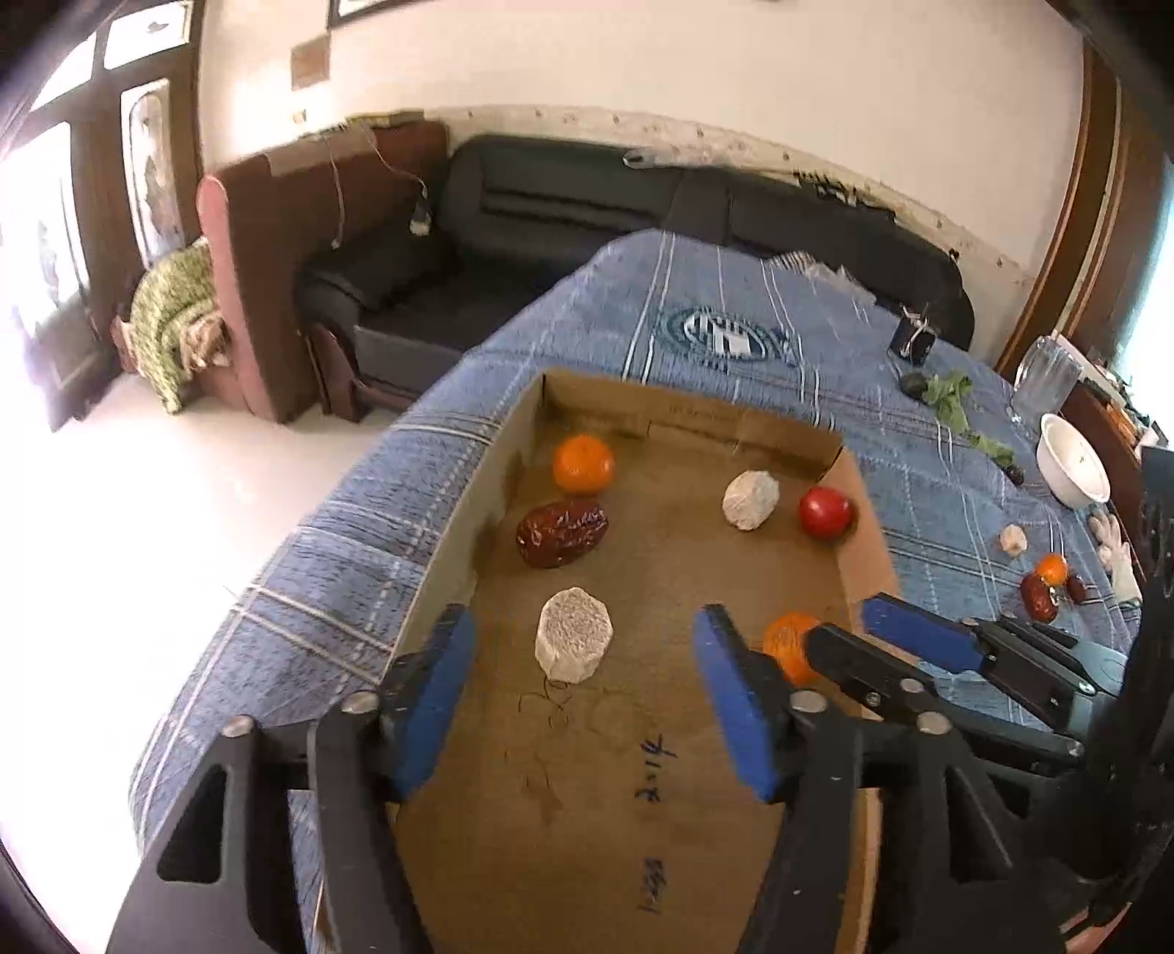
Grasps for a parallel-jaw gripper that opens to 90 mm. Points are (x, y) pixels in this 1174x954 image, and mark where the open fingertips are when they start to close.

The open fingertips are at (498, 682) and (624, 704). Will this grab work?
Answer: No

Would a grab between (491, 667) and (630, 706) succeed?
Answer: No

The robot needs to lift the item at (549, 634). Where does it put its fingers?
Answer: [[512, 630], [631, 654]]

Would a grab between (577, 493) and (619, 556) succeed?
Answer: No

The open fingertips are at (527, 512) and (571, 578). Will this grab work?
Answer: Yes

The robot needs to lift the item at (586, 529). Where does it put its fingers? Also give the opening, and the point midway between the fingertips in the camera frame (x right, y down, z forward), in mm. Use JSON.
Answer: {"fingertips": [[529, 495], [595, 589]], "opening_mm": 63, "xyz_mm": [-12, 21, 214]}

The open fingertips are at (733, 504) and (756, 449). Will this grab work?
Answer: No

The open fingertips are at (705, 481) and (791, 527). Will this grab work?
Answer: Yes

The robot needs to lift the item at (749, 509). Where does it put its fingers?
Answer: [[709, 485], [785, 528]]

